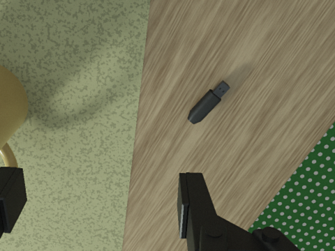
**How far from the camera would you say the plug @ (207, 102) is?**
30.9 cm.

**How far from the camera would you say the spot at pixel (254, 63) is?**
30.7 cm.

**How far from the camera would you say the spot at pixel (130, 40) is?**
29.9 cm.

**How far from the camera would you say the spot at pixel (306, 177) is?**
131.7 cm.

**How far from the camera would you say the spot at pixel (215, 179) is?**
35.2 cm.

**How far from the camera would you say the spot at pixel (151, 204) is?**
36.4 cm.

